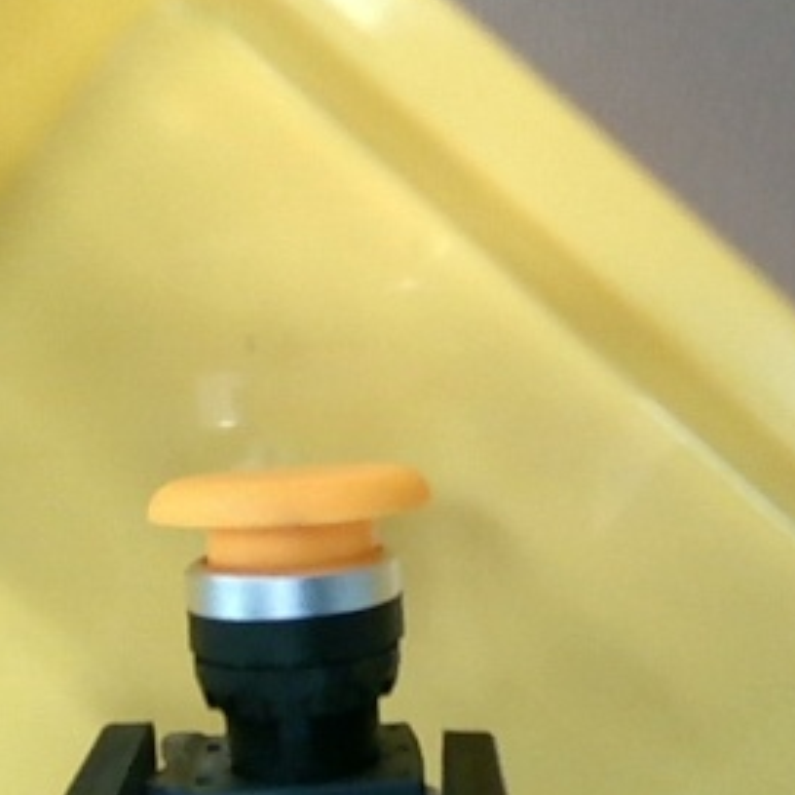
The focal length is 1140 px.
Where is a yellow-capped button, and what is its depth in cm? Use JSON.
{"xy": [290, 521], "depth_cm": 15.7}
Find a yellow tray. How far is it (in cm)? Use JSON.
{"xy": [147, 185], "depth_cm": 18.5}
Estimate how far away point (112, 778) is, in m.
0.142
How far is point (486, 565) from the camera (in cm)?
19.5
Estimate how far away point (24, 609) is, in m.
0.204
